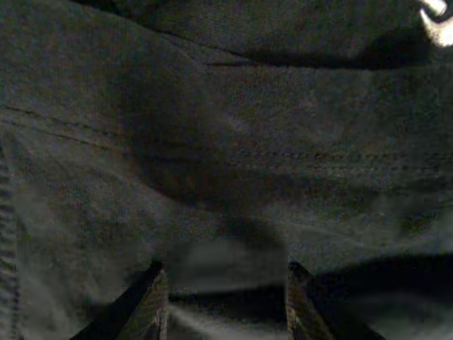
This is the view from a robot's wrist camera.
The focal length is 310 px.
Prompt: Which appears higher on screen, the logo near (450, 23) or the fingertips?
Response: the logo near (450, 23)

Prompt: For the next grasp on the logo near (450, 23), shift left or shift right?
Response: right

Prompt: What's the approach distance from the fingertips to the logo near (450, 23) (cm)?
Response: 1.8

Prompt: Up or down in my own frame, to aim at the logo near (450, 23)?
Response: up

